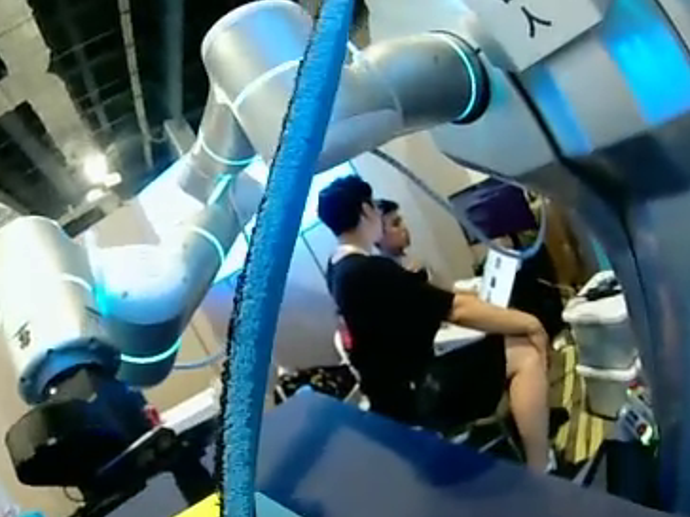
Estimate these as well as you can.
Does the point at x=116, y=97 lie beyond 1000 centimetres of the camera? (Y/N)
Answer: N
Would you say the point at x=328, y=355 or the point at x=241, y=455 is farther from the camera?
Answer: the point at x=328, y=355
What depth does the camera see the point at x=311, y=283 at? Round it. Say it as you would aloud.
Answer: two hundred seventeen centimetres
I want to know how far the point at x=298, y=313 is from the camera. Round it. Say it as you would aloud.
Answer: two hundred fifteen centimetres
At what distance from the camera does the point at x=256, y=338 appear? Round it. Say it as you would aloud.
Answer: seven centimetres
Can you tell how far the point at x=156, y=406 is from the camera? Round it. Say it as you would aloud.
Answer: one hundred ninety-four centimetres
